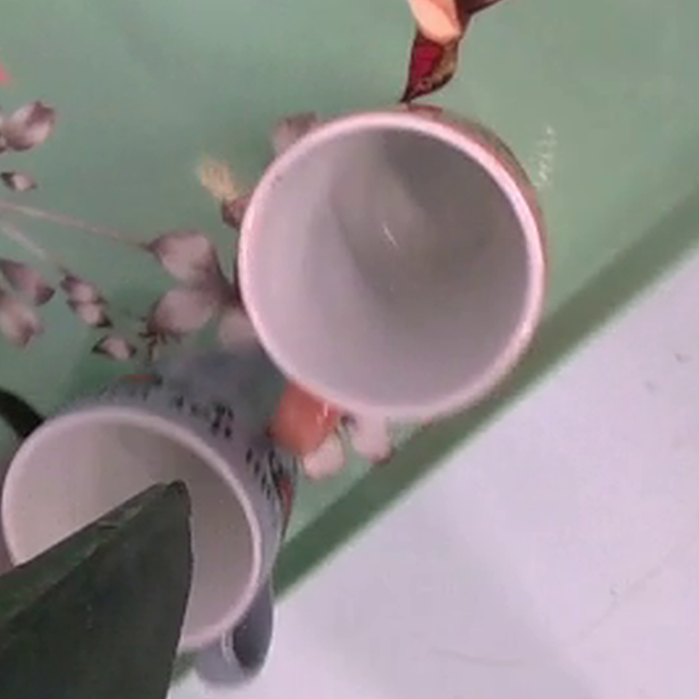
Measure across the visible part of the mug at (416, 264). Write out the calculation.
Actual size ≈ 6.9 cm
Opposite edges: (239, 264), (545, 264)
Size in pixels = 545 - 239 = 306 px
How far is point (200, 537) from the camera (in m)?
0.263
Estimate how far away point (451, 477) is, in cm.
34.1
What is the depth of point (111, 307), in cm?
33.5
